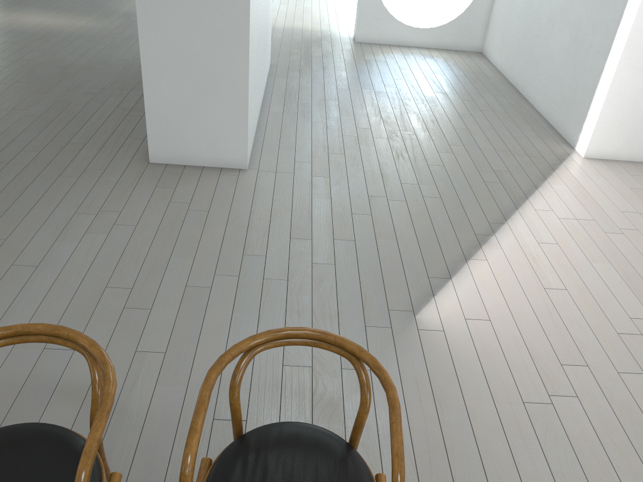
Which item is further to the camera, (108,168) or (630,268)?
(108,168)

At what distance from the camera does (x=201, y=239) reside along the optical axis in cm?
325

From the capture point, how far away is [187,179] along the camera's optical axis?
3.85 meters

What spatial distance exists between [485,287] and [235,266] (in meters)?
1.39

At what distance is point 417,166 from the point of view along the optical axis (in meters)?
4.35

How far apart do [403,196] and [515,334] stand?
1407 millimetres

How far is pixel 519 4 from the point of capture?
6.40 metres

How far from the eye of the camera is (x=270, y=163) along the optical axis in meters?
4.17

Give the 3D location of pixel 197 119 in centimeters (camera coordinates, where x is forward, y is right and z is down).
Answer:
(385, -86, -72)

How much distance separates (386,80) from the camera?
6.18 m

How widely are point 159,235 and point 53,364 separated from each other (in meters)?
1.05

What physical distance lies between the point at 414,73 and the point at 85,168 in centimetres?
403

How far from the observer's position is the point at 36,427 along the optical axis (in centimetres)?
155

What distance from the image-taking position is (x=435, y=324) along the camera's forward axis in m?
2.79

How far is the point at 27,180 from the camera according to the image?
12.0 ft

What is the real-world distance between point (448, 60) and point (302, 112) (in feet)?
9.42

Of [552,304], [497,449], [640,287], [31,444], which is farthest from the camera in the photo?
[640,287]

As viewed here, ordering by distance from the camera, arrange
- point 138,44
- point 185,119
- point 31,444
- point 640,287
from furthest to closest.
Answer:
point 138,44 > point 185,119 > point 640,287 > point 31,444

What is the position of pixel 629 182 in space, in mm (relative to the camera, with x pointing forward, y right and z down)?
(4420, 2446, -329)

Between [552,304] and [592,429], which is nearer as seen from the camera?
[592,429]

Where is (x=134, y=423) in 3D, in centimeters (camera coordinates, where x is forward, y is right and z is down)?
(215, -72, 77)

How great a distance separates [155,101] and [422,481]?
290 centimetres

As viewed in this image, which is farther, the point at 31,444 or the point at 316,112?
the point at 316,112
